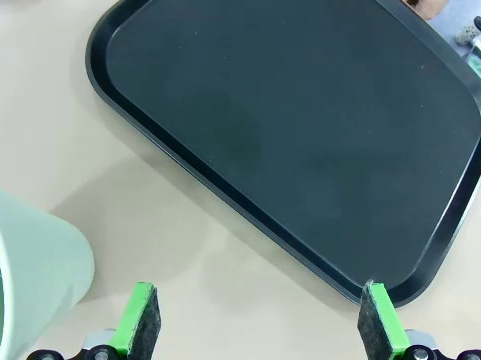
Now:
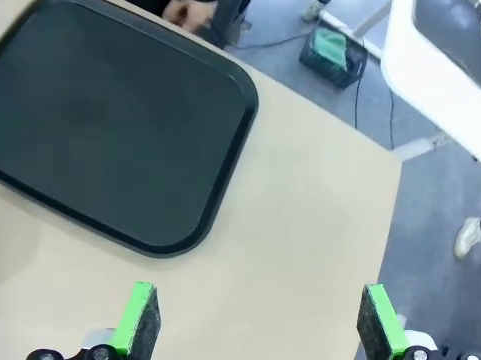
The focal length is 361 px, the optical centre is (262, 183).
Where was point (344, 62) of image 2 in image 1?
out of view
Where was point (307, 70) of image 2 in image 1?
hidden
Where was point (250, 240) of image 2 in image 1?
[459, 298]
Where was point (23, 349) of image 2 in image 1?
out of view
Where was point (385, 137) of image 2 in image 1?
out of view
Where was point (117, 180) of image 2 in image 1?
[334, 187]
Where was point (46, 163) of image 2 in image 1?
[237, 136]
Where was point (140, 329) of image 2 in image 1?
on the gripper
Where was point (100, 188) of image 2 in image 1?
[309, 192]
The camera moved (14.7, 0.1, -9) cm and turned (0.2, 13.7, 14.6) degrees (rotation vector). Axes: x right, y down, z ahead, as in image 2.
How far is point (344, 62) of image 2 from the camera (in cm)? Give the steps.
Same point in image 1: out of view, so can't triangulate
Depth by eye ≈ 157.7 cm
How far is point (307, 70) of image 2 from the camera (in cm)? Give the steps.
Same point in image 1: hidden, so can't triangulate
Depth by eye ≈ 162.1 cm
